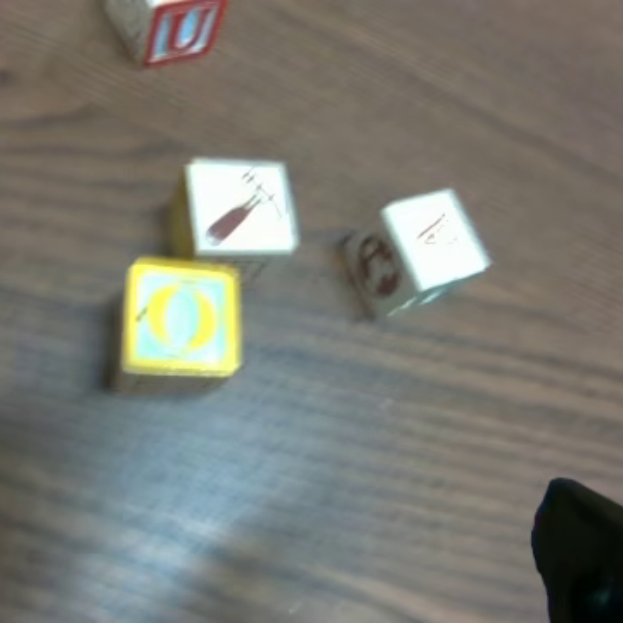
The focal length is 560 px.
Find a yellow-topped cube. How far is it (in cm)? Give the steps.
Pixel: (182, 301)
Opposite edges: (123, 323), (239, 333)
Apparent size = sqrt((239 - 123)^2 + (333 - 323)^2) = 116 px
True size: about 3.0 cm
Distance from the camera = focal length * true size / apparent size = 560 * 3.0 / 116 = 14.5 cm
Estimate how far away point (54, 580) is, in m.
0.145
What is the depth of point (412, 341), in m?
0.203
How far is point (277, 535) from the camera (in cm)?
16.5
